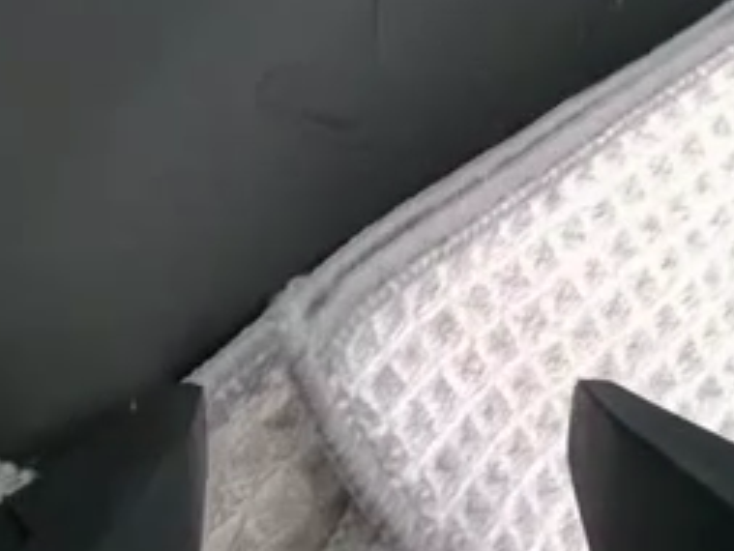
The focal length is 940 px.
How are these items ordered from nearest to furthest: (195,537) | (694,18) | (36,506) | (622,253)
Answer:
(36,506) → (195,537) → (622,253) → (694,18)

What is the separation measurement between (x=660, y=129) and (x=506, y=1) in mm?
33

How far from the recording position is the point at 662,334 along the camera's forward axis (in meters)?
0.151

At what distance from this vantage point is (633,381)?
0.147m

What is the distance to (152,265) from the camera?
0.122 m

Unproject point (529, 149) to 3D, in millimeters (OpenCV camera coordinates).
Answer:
(25, -20, 147)

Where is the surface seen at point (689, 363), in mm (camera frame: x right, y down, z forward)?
(51, 14, 153)

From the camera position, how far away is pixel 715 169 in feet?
0.527

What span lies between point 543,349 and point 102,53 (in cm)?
7.5

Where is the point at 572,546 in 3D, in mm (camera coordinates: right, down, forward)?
(29, 38, 135)

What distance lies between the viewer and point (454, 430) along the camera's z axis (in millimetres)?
129

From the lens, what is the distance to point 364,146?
0.460ft

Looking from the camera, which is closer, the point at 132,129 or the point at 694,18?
the point at 132,129

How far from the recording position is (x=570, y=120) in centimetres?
15.3

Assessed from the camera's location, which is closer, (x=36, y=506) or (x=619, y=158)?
(x=36, y=506)

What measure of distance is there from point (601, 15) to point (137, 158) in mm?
89

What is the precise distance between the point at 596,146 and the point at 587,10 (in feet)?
0.099

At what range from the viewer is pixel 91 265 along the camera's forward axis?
11.9 cm

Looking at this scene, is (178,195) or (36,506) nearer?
(36,506)

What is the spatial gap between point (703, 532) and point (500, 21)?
0.326 feet

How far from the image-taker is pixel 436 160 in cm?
14.5

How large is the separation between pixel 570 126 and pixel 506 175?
1.7 centimetres

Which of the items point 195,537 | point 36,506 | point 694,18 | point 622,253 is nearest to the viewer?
point 36,506
